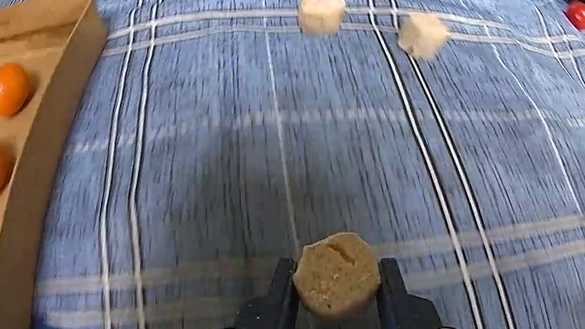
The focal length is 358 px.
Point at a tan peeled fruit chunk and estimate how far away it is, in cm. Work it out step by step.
Position in the image: (337, 282)
Edge pixels: (297, 294), (377, 260)
Size in pixels = √((377 − 297)² + (294 − 260)²) = 87 px
Physical size ≈ 2.5 cm
Depth = focal length × physical size / size in pixels = 358 × 2.5 / 87 = 10.3 cm
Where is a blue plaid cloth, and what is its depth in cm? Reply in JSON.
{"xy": [235, 144], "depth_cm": 15.9}
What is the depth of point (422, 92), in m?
0.193
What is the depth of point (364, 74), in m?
0.193
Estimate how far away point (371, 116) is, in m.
0.179
